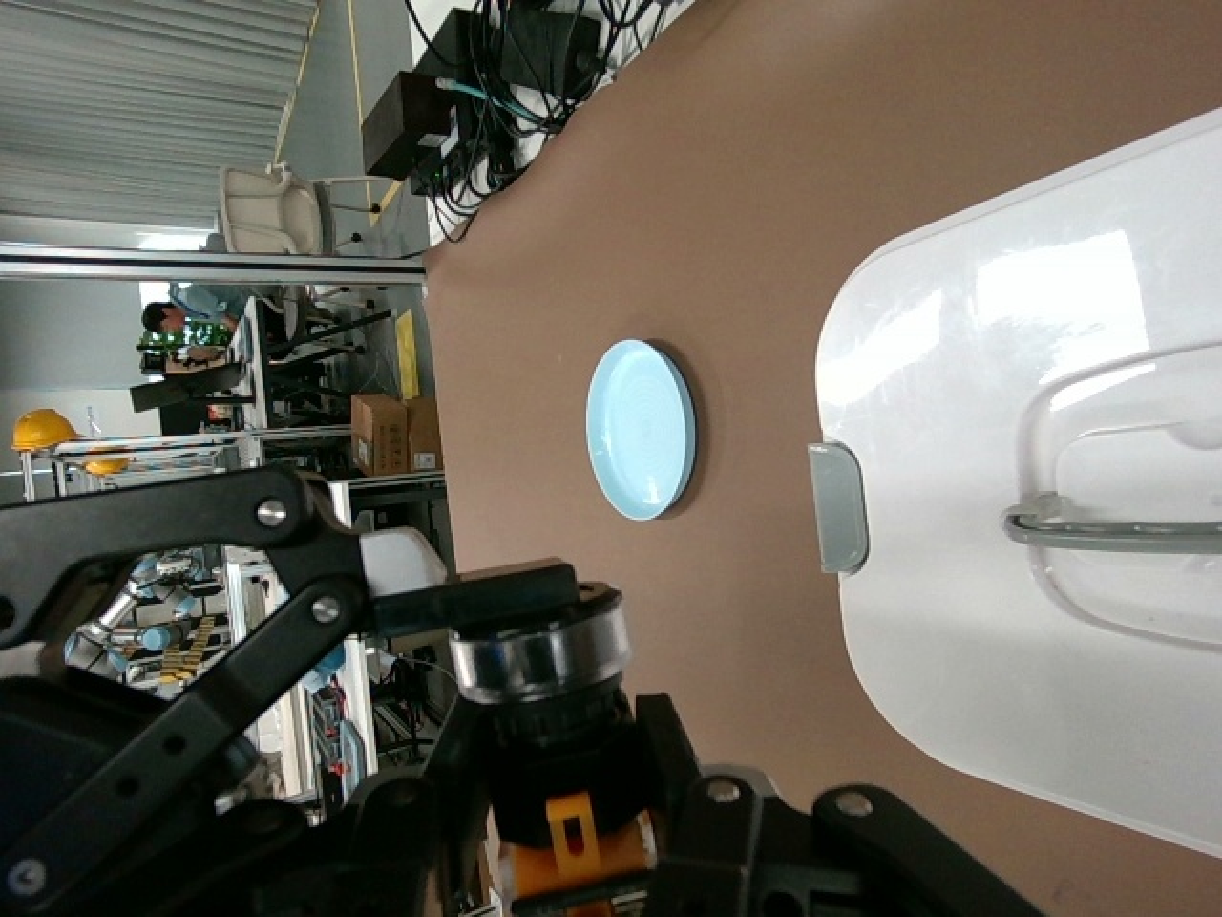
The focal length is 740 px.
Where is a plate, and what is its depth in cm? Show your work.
Pixel: (638, 405)
Edges: (641, 342), (641, 520)
Size in pixels = 520 - 342 = 178 px
Real size ~ 18.5 cm
Distance from the camera = focal length * real size / size in pixels = 740 * 18.5 / 178 = 76.9 cm
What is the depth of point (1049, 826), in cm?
44.8
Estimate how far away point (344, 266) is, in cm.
128.1
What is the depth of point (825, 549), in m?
0.372
